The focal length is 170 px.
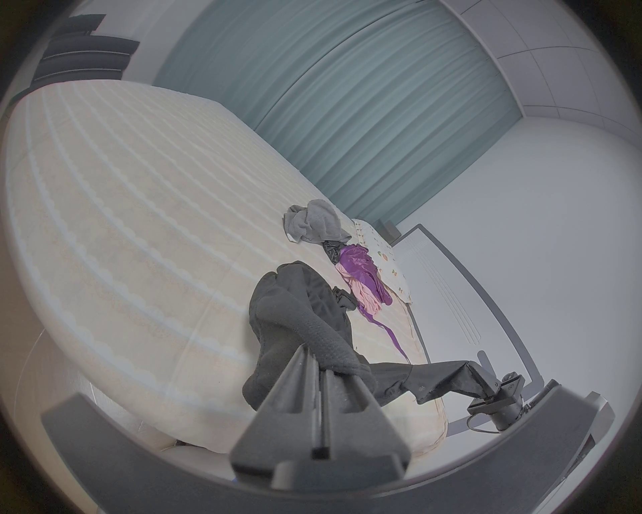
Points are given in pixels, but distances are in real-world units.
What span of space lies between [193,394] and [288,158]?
173.7cm

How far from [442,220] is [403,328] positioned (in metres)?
1.043

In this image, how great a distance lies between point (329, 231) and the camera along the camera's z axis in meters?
0.626

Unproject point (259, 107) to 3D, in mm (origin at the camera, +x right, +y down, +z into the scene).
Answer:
(-553, -1351, 1221)

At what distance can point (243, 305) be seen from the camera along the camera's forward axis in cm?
27.4

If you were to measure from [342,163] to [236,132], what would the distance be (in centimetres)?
99.1

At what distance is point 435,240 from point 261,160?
4.275 feet

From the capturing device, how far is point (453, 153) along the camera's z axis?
1306 millimetres

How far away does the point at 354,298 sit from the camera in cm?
56.0

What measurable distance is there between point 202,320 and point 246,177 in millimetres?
513

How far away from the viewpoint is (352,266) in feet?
2.054

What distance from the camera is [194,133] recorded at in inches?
18.07

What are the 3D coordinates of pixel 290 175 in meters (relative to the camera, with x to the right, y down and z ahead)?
(-0.183, -0.488, 0.977)

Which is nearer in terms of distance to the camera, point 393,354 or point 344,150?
point 393,354

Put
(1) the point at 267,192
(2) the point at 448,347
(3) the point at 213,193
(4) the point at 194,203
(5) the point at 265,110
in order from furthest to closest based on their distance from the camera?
(5) the point at 265,110, (2) the point at 448,347, (1) the point at 267,192, (3) the point at 213,193, (4) the point at 194,203

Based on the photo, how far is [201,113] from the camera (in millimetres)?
609

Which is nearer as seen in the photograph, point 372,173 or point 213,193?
point 213,193

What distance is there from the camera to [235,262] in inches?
12.42

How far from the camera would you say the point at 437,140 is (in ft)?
4.166

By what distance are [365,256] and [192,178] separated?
0.614m

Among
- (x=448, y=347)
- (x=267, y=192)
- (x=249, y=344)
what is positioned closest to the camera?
(x=249, y=344)

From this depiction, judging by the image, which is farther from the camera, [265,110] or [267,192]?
[265,110]

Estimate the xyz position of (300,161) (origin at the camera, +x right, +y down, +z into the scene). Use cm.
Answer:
(-18.5, -89.3, 149.6)
